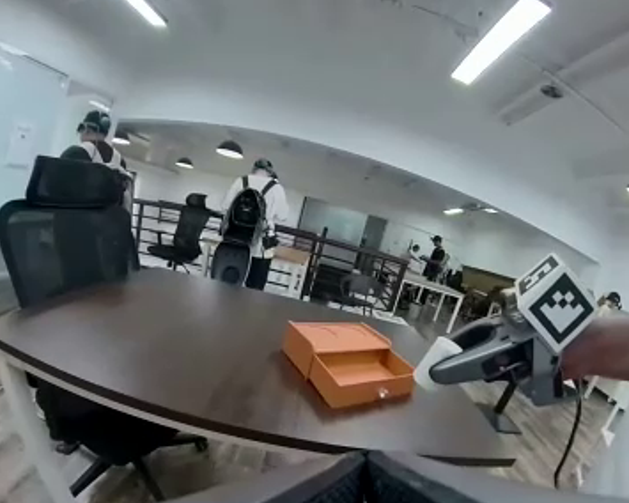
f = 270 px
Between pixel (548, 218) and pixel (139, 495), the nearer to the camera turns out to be pixel (139, 495).
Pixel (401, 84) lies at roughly 11.2 feet from the camera.
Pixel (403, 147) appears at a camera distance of 11.7 feet.
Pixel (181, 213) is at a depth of 11.8 feet.
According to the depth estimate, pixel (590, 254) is 11.1 feet from the camera.
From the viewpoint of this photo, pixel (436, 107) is 11.2 feet away.
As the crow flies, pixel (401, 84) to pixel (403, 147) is 2.9 feet.
